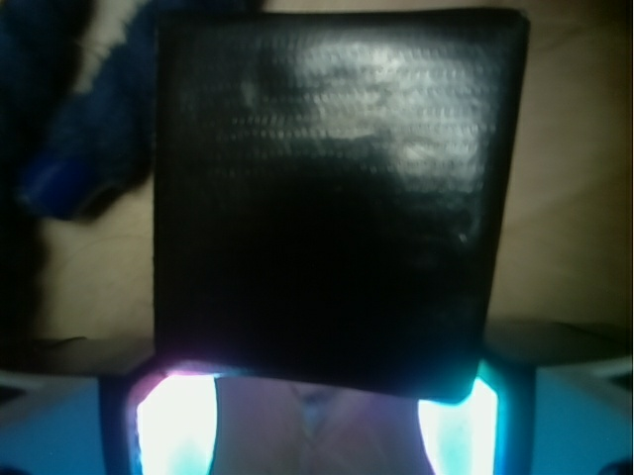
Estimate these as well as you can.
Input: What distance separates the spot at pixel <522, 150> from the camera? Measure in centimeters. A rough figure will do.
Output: 7cm
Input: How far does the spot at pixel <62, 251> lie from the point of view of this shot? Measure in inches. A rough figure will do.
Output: 3in
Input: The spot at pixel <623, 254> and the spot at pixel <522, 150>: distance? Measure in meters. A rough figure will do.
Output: 0.04m
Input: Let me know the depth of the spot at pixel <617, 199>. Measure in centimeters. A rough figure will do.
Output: 7cm
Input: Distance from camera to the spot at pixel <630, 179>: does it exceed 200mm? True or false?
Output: false
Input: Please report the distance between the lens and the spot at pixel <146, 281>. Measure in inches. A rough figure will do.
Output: 3in
